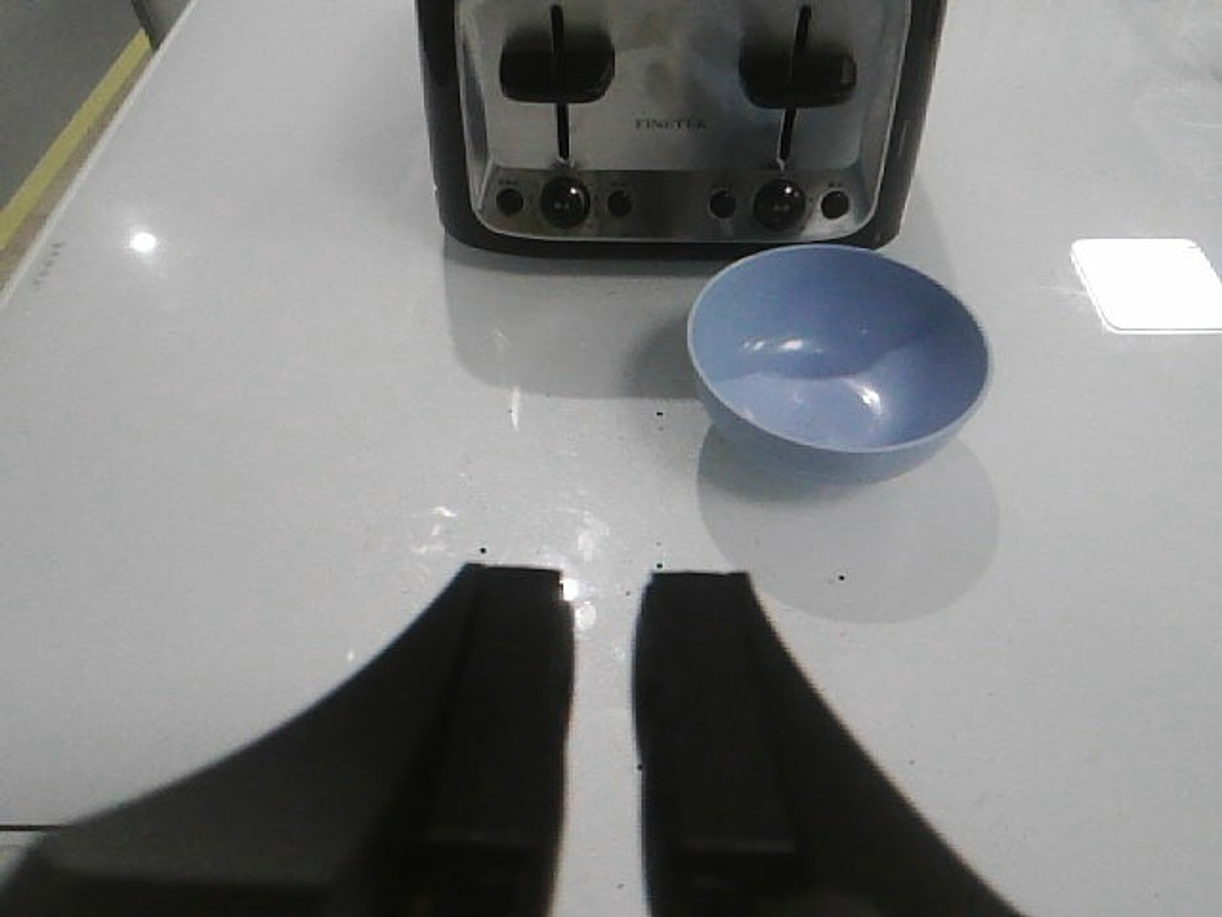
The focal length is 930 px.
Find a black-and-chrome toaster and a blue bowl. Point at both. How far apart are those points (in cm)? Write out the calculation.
Black-and-chrome toaster: pixel (711, 128), depth ≈ 48.0 cm
Blue bowl: pixel (842, 367), depth ≈ 48.0 cm
Gap across the image ≈ 13.9 cm
Depth gap = 48.0 - 48.0 = 0.0 cm
Straight-line distance = √(gap across the image² + depth gap²) = √(13.9² + 0.0²) = 13.9 cm
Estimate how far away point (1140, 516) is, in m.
0.42
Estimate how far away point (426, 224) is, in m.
0.58
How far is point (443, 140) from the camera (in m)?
0.49
